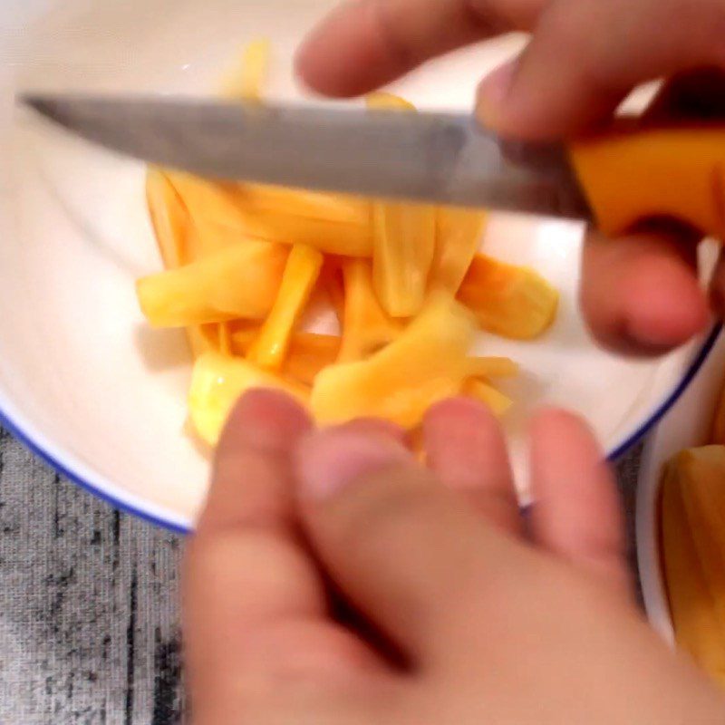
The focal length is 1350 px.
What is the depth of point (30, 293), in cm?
35.7
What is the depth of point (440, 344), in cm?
33.8
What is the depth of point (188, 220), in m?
0.366
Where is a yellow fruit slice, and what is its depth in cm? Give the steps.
Pixel: (401, 239)
Edge pixels: (391, 94), (406, 315)
Apparent size = sqrt((406 - 391)^2 + (315 - 94)^2) = 222 px
True size ≈ 5.7 cm
Depth = focal length * true size / apparent size = 1350 * 5.7 / 222 = 34.7 cm
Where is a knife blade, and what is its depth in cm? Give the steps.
Pixel: (329, 149)
Edge pixels: (21, 99), (578, 185)
Apparent size = sqrt((578 - 21)^2 + (185 - 99)^2) = 564 px
True size ≈ 11.9 cm
Depth = focal length * true size / apparent size = 1350 * 11.9 / 564 = 28.5 cm
